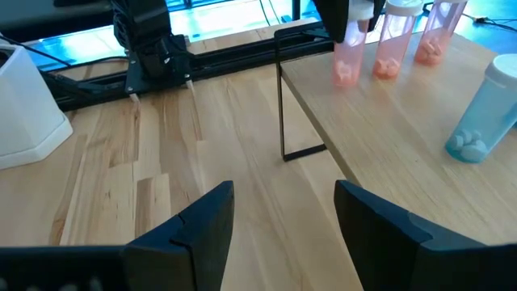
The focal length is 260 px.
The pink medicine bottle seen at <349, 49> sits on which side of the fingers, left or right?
Right.

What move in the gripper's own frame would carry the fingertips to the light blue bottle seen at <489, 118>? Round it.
11 cm right, 2 cm up and 4 cm forward.

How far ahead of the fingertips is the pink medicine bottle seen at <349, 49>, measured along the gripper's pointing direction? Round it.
Approx. 13 cm.

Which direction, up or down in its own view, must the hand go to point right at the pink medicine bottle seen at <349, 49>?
Up.

